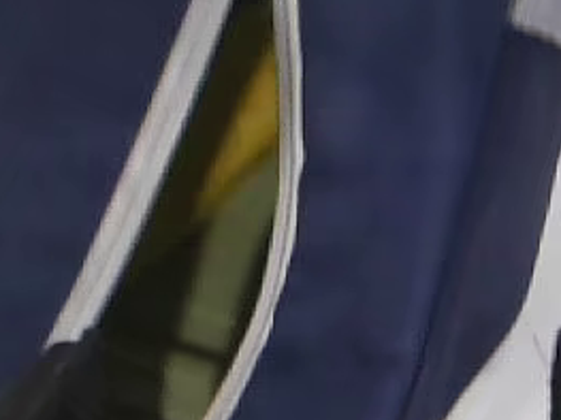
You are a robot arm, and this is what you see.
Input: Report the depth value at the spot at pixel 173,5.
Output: The spot at pixel 173,5 sits about 0.205 metres away.
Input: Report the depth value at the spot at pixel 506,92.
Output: The spot at pixel 506,92 sits about 0.193 metres away.
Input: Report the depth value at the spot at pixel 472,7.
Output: The spot at pixel 472,7 sits about 0.190 metres away.
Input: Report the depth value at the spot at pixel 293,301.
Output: The spot at pixel 293,301 sits about 0.194 metres away.
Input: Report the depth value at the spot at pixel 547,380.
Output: The spot at pixel 547,380 sits about 0.385 metres away.
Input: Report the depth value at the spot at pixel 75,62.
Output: The spot at pixel 75,62 sits about 0.208 metres away.
